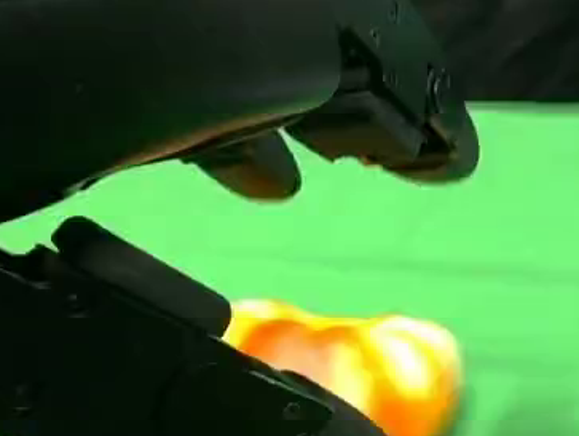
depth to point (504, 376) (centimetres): 23.4
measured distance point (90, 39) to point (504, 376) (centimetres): 21.2
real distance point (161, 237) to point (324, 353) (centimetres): 26.1
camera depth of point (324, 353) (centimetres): 19.8
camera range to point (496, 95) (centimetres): 85.0
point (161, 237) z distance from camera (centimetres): 43.8
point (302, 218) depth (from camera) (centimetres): 42.3
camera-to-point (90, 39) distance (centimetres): 6.6
